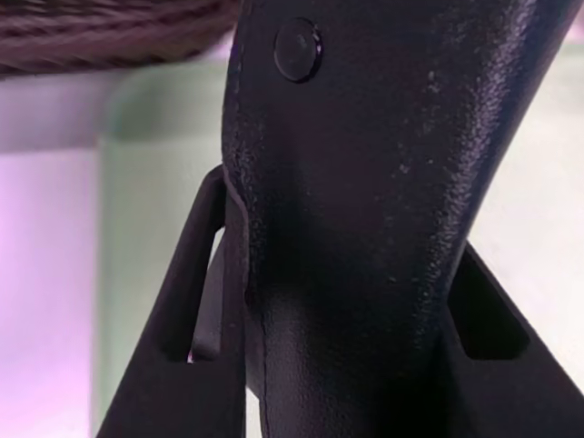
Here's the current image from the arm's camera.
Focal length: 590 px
Which of these two is further from the camera: the spot at pixel <12, 333>, the spot at pixel <425, 333>?
Answer:
spot at pixel <12, 333>
What's the depth of the spot at pixel <356, 263> in this frame? Measure in cm. Round it. Digits only.
Answer:
8
How far away from the viewer does the spot at pixel <527, 341> sit? Measure in cm. Round it. Digits only.
Answer:
8
